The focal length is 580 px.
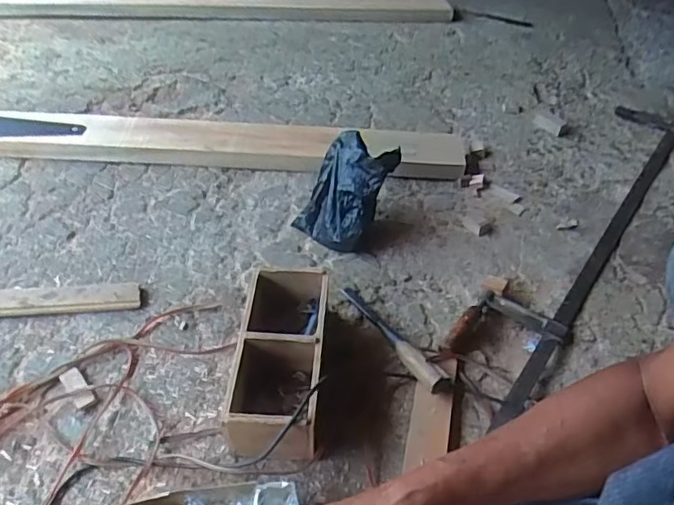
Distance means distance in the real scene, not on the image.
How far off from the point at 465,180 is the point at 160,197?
0.66 meters

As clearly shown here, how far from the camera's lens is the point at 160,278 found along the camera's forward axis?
41.90 inches

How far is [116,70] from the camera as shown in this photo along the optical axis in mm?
1584

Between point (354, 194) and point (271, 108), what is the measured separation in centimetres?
48.5

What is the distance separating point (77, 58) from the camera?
5.271 feet

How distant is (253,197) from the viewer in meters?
1.26

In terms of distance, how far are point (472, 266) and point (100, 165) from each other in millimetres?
822

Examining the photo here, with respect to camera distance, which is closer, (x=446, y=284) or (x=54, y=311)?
(x=54, y=311)

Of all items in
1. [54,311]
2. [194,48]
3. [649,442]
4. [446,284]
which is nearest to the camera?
[649,442]

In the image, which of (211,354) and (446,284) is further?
(446,284)

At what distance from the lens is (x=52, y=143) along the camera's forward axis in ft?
4.24

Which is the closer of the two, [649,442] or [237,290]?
[649,442]

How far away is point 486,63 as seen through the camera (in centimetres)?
172.9

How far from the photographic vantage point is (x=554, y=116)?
1.53m

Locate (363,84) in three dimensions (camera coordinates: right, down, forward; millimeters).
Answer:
(72, -447, 1620)

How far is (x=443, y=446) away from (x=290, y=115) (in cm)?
90.6

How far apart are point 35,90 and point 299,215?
0.82m

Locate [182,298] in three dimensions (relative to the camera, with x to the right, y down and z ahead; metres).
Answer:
(-0.276, 0.084, 1.034)

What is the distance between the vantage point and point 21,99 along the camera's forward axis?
4.826 ft

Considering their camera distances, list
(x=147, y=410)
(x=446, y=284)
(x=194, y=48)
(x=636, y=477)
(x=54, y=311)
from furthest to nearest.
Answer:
(x=194, y=48) > (x=446, y=284) > (x=54, y=311) > (x=147, y=410) > (x=636, y=477)

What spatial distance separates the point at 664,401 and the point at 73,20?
5.943ft

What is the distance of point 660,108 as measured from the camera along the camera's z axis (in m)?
1.57

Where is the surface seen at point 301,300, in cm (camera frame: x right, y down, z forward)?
(-5.9, 8.2, 96.6)
